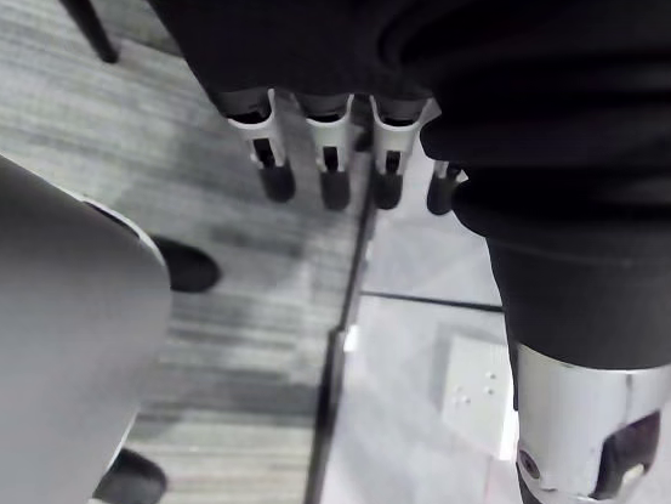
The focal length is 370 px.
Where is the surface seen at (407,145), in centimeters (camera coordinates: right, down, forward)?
(2.7, -3.9, 13.8)

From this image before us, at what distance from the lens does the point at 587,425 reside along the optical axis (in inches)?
2.57

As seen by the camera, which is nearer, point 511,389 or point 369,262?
point 511,389

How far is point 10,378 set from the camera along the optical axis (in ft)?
0.360

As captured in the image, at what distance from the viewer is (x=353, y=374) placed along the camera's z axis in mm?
572

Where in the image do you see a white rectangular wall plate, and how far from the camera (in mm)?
(481,389), 305 mm

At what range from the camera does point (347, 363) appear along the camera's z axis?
602mm

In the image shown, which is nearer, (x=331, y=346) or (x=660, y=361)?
(x=660, y=361)

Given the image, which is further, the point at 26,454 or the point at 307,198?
the point at 307,198

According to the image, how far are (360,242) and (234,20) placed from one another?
58.5 centimetres

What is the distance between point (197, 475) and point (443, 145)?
0.662m

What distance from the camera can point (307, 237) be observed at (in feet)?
2.095

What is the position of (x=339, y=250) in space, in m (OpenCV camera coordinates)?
(0.008, -0.001, 0.656)

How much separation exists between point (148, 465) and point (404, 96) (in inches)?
25.36

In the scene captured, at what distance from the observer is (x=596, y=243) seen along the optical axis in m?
0.049

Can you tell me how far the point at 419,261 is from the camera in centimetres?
45.3

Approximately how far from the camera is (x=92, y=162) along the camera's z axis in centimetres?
55.0

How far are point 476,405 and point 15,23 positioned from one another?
0.737 m
